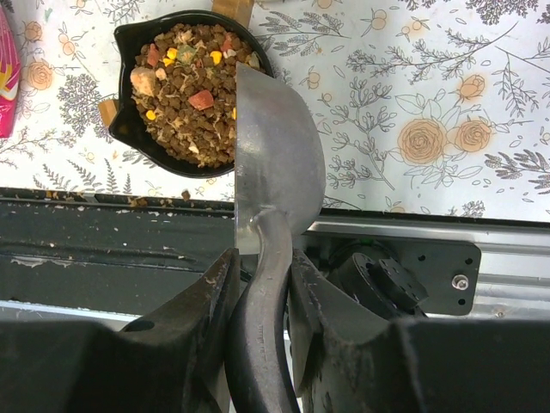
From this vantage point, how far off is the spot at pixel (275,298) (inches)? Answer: 4.2 in
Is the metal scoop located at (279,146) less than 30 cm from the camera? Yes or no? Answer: yes
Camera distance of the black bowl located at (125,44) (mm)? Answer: 271 mm
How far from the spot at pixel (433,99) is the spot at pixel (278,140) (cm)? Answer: 21.8 cm
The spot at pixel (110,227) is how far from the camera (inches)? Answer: 15.2 in
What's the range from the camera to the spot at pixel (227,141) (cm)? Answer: 29.3 cm
